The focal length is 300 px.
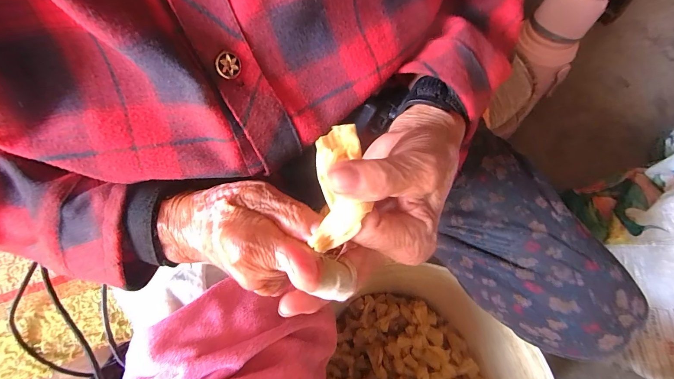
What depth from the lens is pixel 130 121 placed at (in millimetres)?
183

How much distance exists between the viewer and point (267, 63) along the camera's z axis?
7.66 inches

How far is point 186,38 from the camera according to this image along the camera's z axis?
0.167m

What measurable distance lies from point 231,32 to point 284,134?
6.6cm

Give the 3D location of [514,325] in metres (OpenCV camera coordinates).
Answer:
(0.185, 0.141, 0.317)

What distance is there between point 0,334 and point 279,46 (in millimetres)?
427

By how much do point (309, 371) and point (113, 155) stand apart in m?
0.224

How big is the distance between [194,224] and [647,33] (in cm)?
150.6

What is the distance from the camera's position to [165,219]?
0.206 meters

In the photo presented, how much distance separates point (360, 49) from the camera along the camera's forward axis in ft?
0.671

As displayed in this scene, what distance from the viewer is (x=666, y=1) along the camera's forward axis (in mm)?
1121

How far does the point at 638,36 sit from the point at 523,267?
4.146ft

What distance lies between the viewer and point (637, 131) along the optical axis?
84.3 cm

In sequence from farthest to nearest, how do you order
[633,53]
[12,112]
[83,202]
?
[633,53] > [83,202] > [12,112]

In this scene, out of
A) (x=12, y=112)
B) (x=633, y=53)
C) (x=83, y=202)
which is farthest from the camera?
(x=633, y=53)

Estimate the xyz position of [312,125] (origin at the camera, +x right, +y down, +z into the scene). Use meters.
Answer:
(-0.017, -0.044, 0.211)

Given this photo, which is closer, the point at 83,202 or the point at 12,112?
the point at 12,112

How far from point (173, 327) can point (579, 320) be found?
0.348 metres

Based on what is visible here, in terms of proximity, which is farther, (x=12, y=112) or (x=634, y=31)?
(x=634, y=31)

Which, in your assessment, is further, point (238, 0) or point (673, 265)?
point (673, 265)

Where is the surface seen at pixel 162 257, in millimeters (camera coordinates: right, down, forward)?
(-125, 48, 217)

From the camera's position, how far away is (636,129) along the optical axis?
846 millimetres

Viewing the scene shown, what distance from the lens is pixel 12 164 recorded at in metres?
0.199
